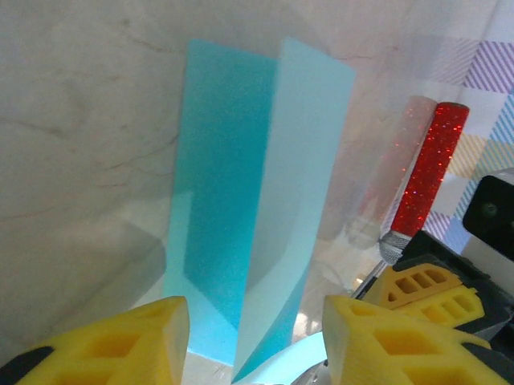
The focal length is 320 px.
the red glittery marker at pixel x=425, y=172 lateral position vs fingertips	Right 9 inches
jaw tips to the red glittery marker at pixel x=425, y=172 forward along the approach axis	13 inches
